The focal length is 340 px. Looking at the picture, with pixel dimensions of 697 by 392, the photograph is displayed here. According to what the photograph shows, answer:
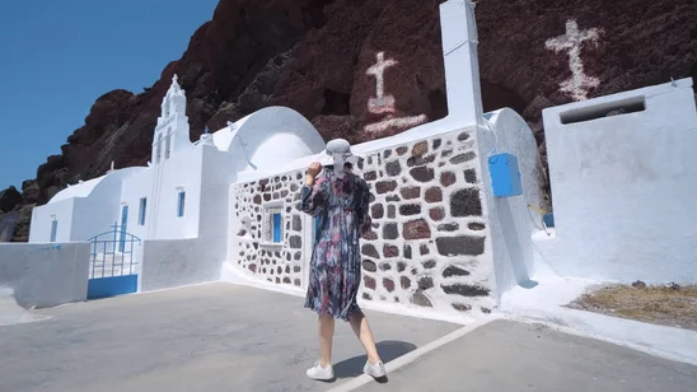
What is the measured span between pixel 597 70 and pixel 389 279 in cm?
1061

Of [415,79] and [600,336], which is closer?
[600,336]

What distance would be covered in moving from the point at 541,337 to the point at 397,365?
1.49m

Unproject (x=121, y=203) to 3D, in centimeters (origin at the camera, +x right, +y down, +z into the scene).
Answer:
(-897, 27, 1329)

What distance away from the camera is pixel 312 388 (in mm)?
2167

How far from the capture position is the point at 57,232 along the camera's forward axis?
13.2 m

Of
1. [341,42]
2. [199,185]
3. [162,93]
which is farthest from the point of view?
[162,93]

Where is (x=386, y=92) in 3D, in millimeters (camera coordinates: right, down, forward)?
(1731, -4839, 15932)

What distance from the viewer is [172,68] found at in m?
25.2

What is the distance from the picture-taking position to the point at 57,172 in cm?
3032

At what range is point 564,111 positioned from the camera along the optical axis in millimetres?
5454

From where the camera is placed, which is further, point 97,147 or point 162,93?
point 97,147

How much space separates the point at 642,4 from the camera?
10430mm

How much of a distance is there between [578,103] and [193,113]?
22.3 meters

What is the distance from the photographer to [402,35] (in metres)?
15.8

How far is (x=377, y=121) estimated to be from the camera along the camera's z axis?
16004 mm

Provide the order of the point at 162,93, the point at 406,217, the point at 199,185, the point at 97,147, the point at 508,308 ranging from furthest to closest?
1. the point at 97,147
2. the point at 162,93
3. the point at 199,185
4. the point at 406,217
5. the point at 508,308

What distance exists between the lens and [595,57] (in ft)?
35.5

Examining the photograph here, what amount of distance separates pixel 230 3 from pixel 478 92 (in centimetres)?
2102

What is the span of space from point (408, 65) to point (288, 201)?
440 inches

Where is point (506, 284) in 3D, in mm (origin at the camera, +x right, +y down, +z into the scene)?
(1846, 1031, 4082)

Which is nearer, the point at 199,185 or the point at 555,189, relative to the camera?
the point at 555,189

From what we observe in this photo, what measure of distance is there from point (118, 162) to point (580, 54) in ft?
91.3
